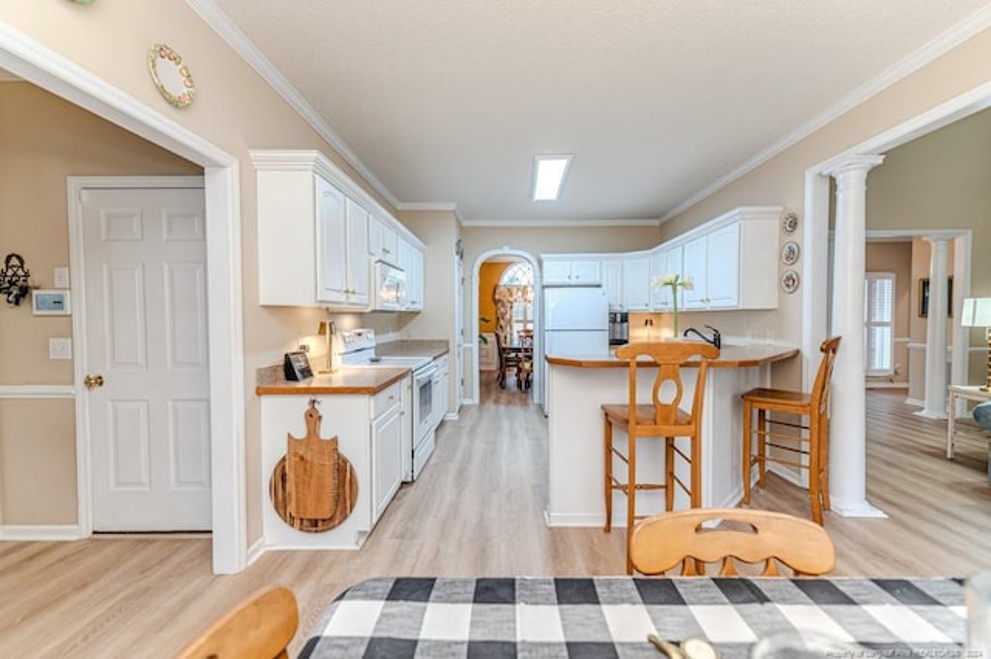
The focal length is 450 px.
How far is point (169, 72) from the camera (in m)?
1.909
